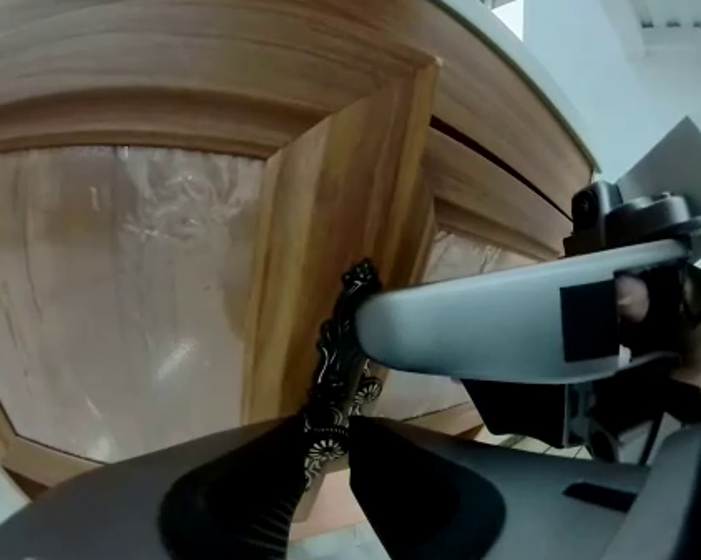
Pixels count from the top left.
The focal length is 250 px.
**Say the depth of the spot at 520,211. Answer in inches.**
About 6.9 inches

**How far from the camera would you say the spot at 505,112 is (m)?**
About 0.139 meters

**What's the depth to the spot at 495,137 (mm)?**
About 142 millimeters

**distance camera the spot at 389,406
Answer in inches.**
About 8.2 inches

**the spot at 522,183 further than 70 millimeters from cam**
Yes

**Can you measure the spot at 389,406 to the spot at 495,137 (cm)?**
About 22.3 centimeters

